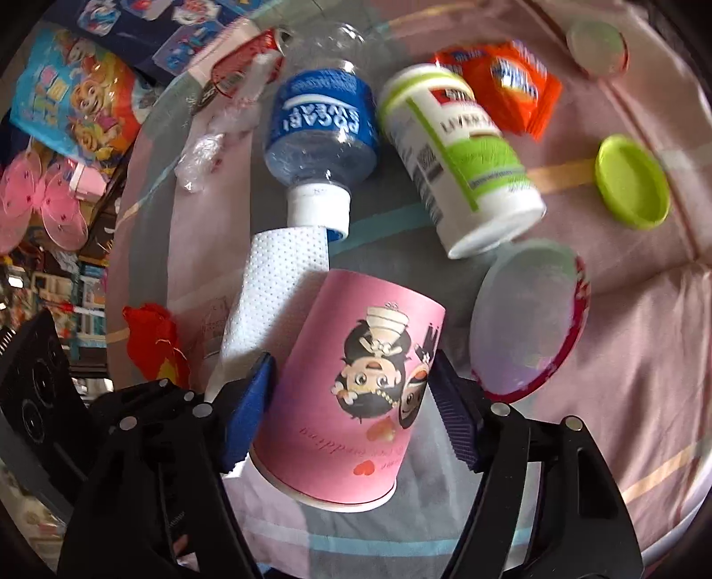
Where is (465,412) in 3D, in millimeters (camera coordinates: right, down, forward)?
(36, 40, 75)

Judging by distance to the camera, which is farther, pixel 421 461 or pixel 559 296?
pixel 421 461

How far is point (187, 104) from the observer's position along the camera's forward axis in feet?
1.075

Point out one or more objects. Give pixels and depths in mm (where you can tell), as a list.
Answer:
- green band (463,156)
- blue label (321,124): 107 mm
- lime green cap (632,183)
- orange sachet (512,85): 95 mm

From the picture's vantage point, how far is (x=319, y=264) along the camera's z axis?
0.119 meters

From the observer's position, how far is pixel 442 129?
0.093 metres

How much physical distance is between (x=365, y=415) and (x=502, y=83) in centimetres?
16.6

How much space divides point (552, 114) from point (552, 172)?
0.154 ft

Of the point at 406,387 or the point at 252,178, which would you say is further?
the point at 252,178

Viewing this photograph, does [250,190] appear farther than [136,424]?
Yes

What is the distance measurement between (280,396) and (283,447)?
0.020m

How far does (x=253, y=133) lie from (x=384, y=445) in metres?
0.260

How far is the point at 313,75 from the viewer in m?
0.110

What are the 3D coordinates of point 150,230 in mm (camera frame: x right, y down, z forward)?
(-275, -77, 293)

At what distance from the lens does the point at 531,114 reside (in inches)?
3.82

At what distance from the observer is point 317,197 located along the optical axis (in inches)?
4.65

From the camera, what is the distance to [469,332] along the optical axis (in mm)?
124

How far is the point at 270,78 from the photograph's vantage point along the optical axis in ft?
0.607
